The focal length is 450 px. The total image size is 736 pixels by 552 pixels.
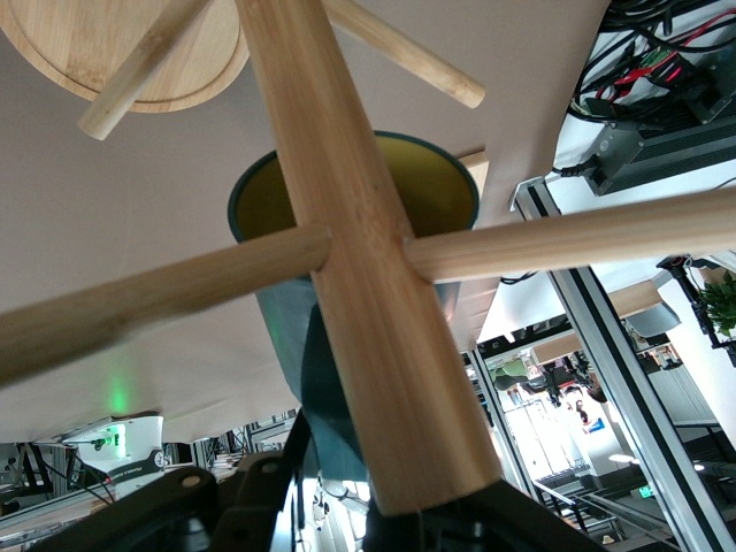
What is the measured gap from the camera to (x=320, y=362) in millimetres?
113

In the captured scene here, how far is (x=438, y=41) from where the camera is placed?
355 mm

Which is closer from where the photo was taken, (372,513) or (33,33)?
(372,513)

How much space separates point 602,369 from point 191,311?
22.32 inches

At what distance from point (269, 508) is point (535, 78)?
0.46 meters

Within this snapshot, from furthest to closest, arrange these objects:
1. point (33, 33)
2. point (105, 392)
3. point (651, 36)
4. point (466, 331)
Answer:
1. point (466, 331)
2. point (105, 392)
3. point (651, 36)
4. point (33, 33)

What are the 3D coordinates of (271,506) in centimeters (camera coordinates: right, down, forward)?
(-2.1, 4.8, 9.5)

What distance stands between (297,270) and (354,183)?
2.2 cm

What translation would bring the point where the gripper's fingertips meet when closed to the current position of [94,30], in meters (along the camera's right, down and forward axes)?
(-0.150, -0.208, 0.092)

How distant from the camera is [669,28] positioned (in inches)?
13.64

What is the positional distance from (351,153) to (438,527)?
0.09 m

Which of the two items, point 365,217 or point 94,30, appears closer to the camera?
point 365,217

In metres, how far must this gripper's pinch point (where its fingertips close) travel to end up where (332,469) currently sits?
0.03

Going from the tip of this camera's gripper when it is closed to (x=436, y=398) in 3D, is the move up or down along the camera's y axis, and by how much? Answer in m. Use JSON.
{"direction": "up", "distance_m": 0.041}

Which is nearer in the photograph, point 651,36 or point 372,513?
point 372,513

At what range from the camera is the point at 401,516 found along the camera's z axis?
8.8cm

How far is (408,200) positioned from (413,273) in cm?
8.5

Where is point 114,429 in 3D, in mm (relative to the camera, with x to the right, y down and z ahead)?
(-640, 370, 1100)

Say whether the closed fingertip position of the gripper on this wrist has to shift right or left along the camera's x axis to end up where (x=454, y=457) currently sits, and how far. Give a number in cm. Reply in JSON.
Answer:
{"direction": "right", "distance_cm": 2.4}

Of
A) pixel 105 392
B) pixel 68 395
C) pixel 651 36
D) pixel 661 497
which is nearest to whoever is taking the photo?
pixel 651 36

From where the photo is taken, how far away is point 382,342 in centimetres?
8.2

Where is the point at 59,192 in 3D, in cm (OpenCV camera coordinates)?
(-26.5, -7.5, 37.4)

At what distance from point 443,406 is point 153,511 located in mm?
71

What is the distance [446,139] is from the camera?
479 millimetres

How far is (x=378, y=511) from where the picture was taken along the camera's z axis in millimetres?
89

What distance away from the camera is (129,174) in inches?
14.96

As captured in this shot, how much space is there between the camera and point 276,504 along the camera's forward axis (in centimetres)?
9.6
